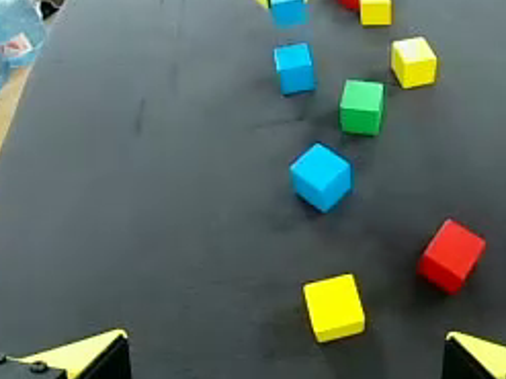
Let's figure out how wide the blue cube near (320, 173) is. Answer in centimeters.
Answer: Approximately 4.0cm.
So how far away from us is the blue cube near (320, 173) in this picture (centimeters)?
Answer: Approximately 29.4cm.
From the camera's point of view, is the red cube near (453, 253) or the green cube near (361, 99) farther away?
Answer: The green cube.
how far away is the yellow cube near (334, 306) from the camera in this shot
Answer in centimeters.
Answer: Approximately 24.3cm.
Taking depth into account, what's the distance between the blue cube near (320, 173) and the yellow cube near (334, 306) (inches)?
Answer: Approximately 3.7in.
